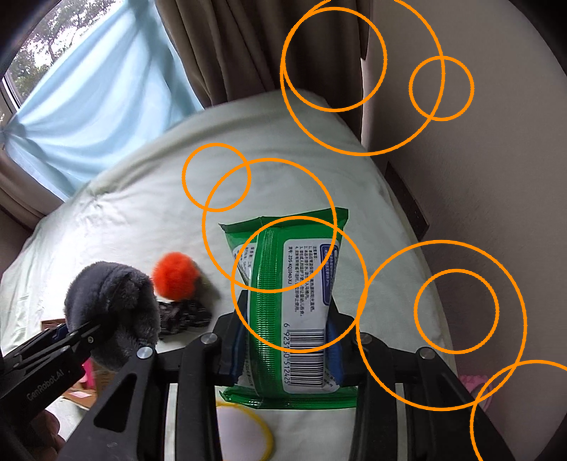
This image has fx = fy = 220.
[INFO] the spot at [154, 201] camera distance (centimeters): 45.2
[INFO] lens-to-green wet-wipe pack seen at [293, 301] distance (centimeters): 9.6
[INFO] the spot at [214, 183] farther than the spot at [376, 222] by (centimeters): 11.2
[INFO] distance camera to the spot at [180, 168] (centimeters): 47.7
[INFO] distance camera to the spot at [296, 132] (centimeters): 43.9
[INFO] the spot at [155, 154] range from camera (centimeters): 49.8
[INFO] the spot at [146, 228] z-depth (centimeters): 42.1
